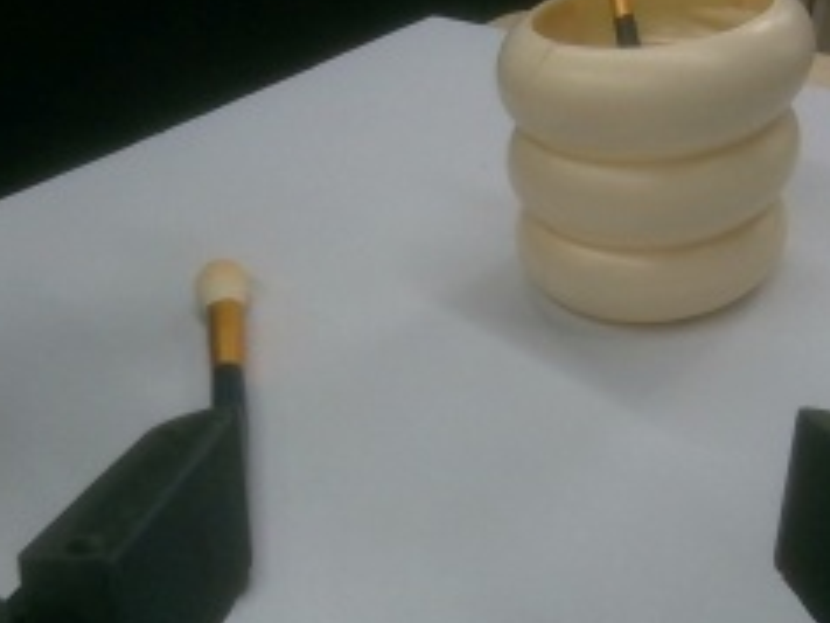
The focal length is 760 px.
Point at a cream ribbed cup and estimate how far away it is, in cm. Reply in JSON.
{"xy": [653, 152], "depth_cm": 23.2}
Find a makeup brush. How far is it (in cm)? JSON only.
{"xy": [621, 22], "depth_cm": 26.9}
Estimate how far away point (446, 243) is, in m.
0.350
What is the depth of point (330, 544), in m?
0.229
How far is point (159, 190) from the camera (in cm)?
44.3
